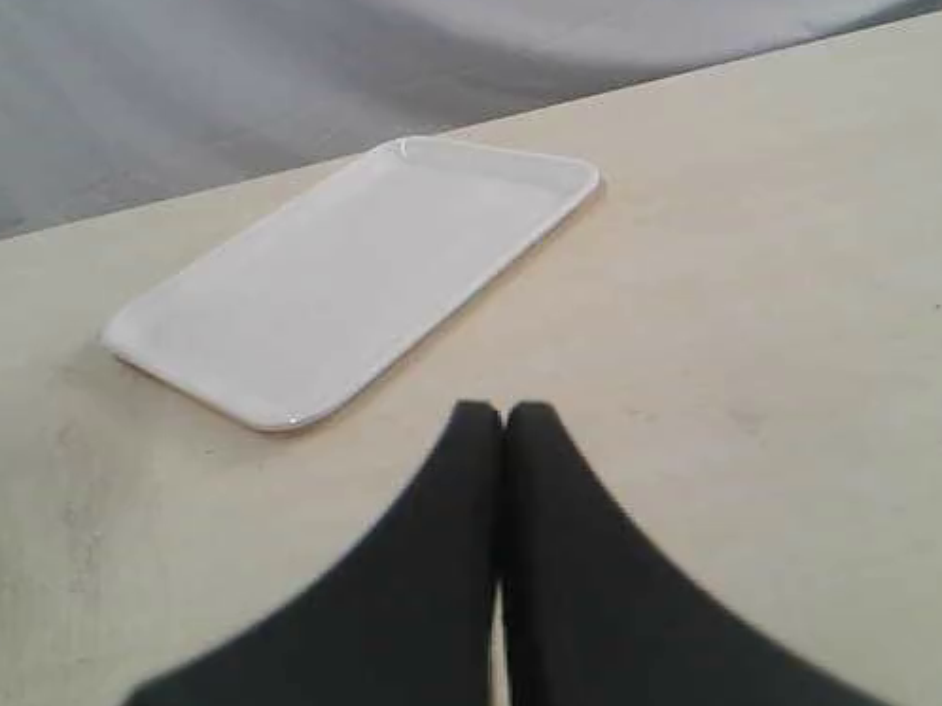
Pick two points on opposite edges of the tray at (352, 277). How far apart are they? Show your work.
Physical span: about 26.0 cm
Edges: (179, 390), (545, 154)
Span in the image = sqrt((545 - 179)^2 + (390 - 154)^2) = 435 px
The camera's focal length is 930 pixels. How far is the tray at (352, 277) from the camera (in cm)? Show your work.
Depth = focal length * physical span / span in the image = 930 * 26.0 / 435 = 55.6 cm
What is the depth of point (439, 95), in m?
1.165
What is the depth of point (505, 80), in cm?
116.5
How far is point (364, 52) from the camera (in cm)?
112.1
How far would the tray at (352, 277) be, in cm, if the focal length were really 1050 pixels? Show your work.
Depth = focal length * physical span / span in the image = 1050 * 26.0 / 435 = 62.8 cm
